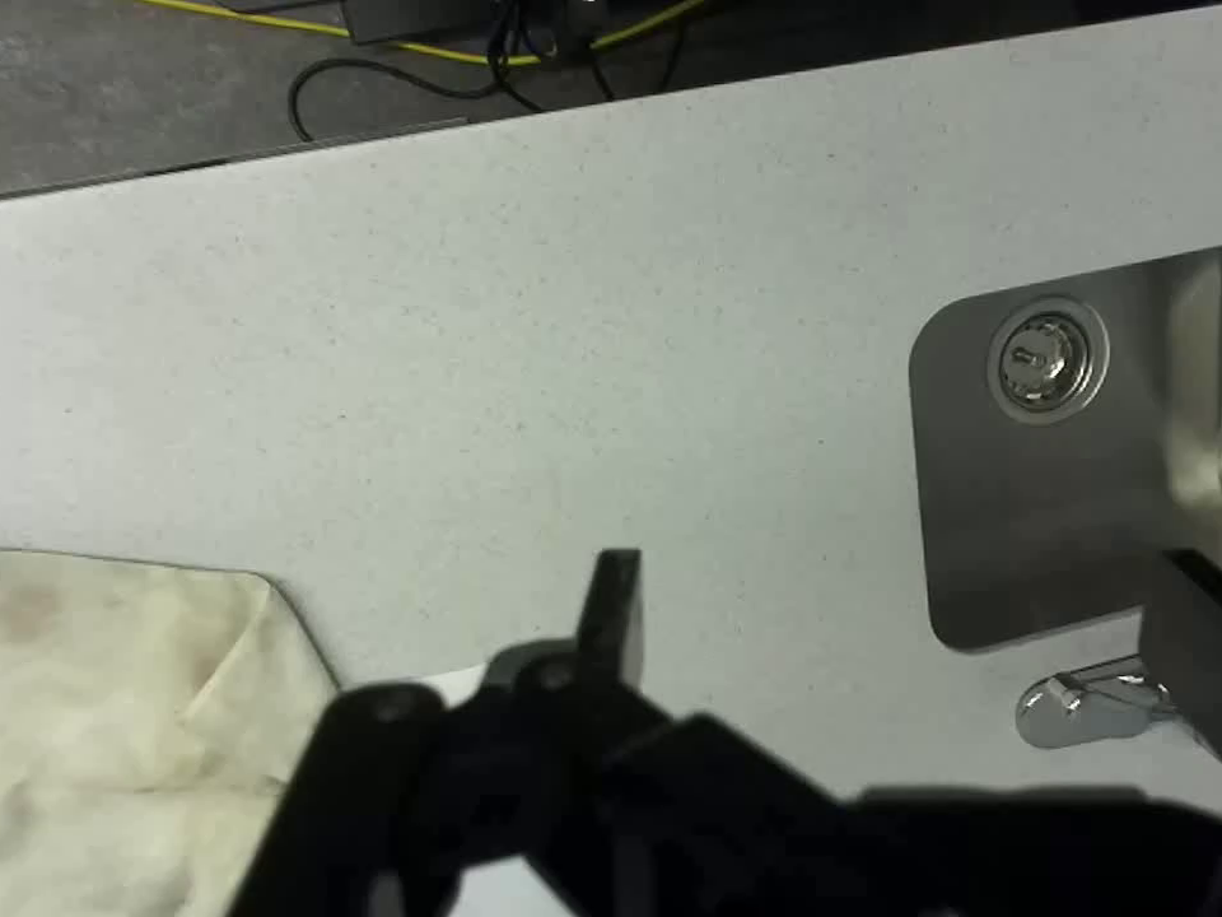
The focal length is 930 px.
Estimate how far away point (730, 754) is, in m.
0.094
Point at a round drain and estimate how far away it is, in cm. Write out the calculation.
Position in the image: (1052, 345)
Edges: (1048, 297), (1048, 423)
Apparent size = 423 − 297 = 126 px
Real size ≈ 10.9 cm
Distance from the camera = focal length × real size / apparent size = 930 × 10.9 / 126 = 80.5 cm
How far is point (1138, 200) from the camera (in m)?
0.604
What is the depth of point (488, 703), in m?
0.118
